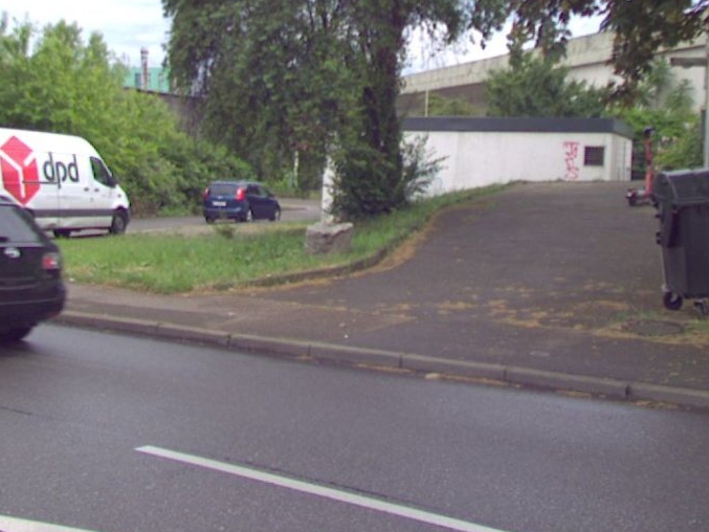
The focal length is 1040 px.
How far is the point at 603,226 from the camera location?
15488mm

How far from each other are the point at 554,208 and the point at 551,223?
1533 mm

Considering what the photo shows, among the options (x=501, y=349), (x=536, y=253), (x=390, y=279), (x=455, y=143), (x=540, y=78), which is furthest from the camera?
(x=540, y=78)

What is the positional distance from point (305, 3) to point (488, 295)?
21.2ft

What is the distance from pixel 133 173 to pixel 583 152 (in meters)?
19.9

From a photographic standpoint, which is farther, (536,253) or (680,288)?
(536,253)

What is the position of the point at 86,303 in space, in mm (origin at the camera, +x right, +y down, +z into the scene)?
(-2227, 300, 8580)

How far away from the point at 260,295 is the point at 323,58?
5175mm

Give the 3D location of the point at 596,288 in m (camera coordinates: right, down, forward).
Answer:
(2.75, 0.24, 12.26)

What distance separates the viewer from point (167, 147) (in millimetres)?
46669

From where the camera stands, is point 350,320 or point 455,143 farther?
point 455,143

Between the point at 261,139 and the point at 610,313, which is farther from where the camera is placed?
the point at 261,139

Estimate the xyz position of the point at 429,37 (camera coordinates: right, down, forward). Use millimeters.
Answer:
(1576, -4673, 21818)

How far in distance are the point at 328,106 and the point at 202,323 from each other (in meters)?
5.78

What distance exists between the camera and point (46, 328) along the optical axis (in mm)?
8339

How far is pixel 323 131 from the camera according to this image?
15769mm

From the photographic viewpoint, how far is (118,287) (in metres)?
8.75

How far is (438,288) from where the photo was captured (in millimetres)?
12791

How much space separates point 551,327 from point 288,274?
4.02 meters

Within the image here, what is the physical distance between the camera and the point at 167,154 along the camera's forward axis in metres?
46.7

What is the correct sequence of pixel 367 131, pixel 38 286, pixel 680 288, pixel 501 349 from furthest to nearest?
pixel 367 131 → pixel 680 288 → pixel 501 349 → pixel 38 286

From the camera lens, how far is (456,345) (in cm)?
955

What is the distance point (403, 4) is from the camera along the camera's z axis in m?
16.0
